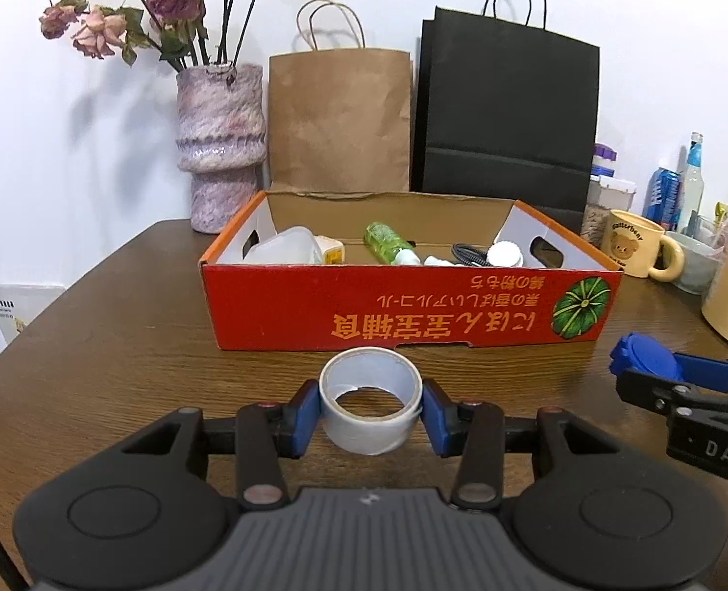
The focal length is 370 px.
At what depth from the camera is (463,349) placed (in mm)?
271

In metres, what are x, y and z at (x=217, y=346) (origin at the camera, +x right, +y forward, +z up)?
(-0.110, 0.257, -0.038)

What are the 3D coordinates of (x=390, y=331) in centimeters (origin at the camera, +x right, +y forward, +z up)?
(1.8, 25.7, -2.5)

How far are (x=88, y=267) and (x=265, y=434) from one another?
2.644 ft

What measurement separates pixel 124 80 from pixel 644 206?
3.403 ft

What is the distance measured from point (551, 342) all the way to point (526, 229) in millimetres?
182

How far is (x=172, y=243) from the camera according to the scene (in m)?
0.462

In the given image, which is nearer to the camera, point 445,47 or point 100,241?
point 445,47

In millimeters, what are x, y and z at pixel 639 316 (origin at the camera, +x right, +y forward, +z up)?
(309, 325, -23)

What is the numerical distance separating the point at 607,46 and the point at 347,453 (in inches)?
29.16

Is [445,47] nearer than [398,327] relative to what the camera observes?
No

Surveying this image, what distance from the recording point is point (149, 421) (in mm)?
190

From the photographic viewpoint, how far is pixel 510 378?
0.242 meters

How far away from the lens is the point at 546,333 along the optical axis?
0.889 feet

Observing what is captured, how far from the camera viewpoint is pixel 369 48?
0.425 meters

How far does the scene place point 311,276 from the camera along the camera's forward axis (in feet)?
0.753

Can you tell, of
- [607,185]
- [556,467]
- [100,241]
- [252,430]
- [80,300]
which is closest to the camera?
[556,467]

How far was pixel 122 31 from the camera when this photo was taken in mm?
288

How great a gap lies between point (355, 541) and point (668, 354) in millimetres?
226

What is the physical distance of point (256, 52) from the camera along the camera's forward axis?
1.529 ft

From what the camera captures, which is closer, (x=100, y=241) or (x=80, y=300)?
(x=80, y=300)

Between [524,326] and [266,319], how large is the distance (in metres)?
0.193

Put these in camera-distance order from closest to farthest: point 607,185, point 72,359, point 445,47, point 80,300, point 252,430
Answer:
1. point 252,430
2. point 72,359
3. point 80,300
4. point 445,47
5. point 607,185
